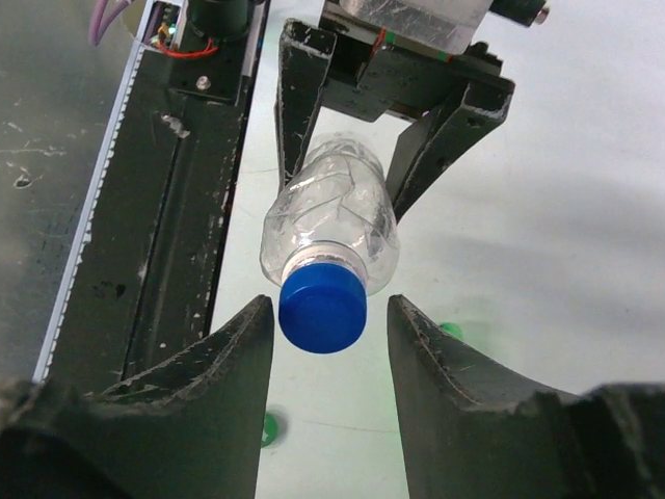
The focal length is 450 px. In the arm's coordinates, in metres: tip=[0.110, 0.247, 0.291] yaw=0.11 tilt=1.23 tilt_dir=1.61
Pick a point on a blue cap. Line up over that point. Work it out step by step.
Blue cap: pixel (322, 298)
Spot straight below the gripper: (328, 303)
Offset right in the image ≈ -0.003 m
Offset up in the image ≈ -0.001 m
Image right, in the arm's axes = (cos(yaw), sin(yaw)) = (cos(0.11), sin(0.11)) = (0.994, 0.110)
Image up, in the arm's axes = (-sin(yaw), cos(yaw)) = (-0.110, 0.994)
Move = offset right * image right + offset up * image up = -0.003 * (0.994, 0.110) + (-0.001) * (-0.110, 0.994) = (-0.003, -0.001) m
Target = tip + move = (0.110, 0.247) + (-0.003, -0.001) = (0.107, 0.246) m
Length of the move = sqrt((-0.003)^2 + (-0.001)^2) = 0.003 m
Already lined up (within 0.02 m)? 0.003 < 0.02, so yes
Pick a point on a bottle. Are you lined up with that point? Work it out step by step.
Bottle: pixel (328, 248)
Spot straight below the gripper: (328, 303)
Offset right in the image ≈ 0.001 m
Offset up in the image ≈ 0.021 m
Image right, in the arm's axes = (cos(yaw), sin(yaw)) = (cos(0.11), sin(0.11)) = (0.994, 0.110)
Image up, in the arm's axes = (-sin(yaw), cos(yaw)) = (-0.110, 0.994)
Move = offset right * image right + offset up * image up = 0.001 * (0.994, 0.110) + 0.021 * (-0.110, 0.994) = (-0.001, 0.021) m
Target = tip + move = (0.110, 0.247) + (-0.001, 0.021) = (0.109, 0.268) m
Length of the move = sqrt((-0.001)^2 + 0.021^2) = 0.021 m
Lined up (within 0.02 m)? 0.021 >= 0.02, so no
